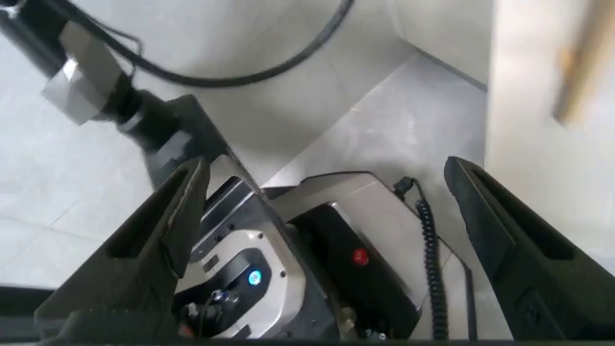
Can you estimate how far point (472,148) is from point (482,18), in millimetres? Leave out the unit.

359

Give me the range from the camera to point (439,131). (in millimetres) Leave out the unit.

838

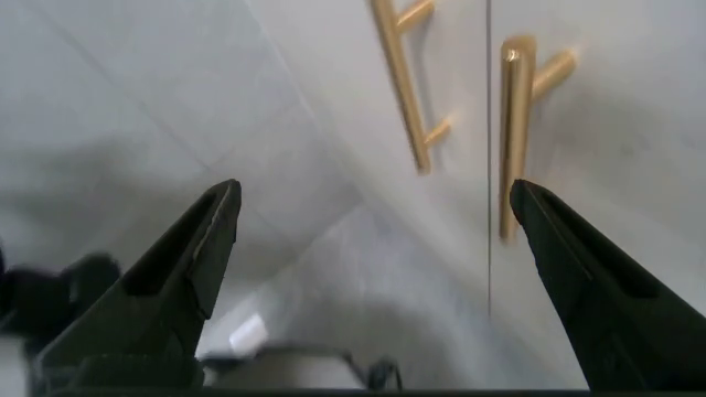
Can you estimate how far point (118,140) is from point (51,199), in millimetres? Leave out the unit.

146

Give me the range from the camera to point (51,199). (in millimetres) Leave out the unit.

539

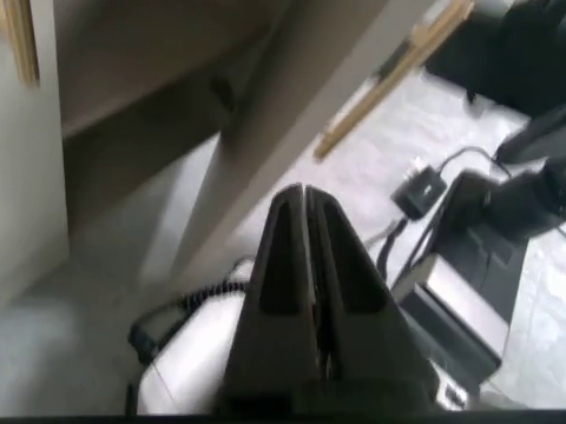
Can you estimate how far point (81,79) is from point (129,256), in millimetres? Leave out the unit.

430

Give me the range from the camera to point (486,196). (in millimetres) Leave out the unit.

544

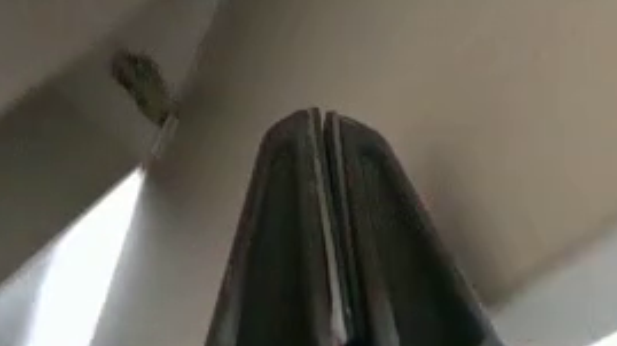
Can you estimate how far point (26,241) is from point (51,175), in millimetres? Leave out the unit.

66

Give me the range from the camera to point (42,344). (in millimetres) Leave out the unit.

697

